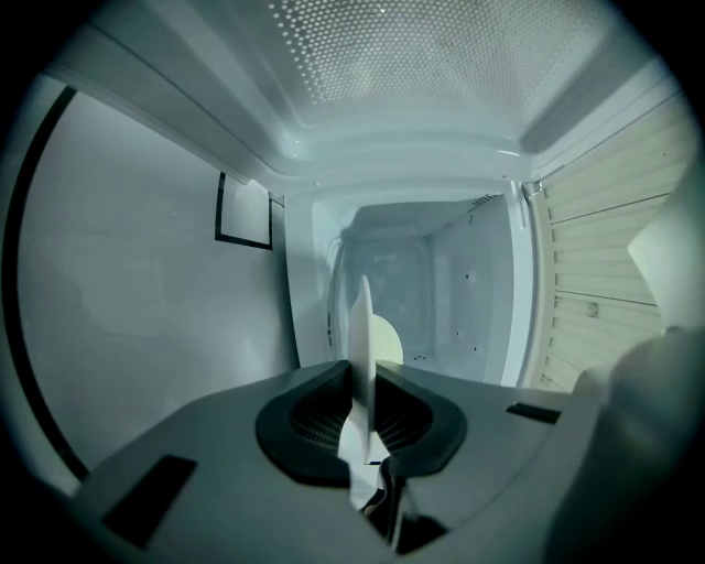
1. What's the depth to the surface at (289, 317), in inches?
That's 6.7 in.
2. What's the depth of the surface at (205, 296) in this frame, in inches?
It's roughly 3.1 in from the lens.
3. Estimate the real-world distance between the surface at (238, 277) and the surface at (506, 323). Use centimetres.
roughly 23.5 cm
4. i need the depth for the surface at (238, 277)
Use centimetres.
Close to 10.8 cm.
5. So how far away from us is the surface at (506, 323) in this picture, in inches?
Roughly 4.9 in.
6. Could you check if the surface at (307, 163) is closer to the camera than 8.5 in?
yes
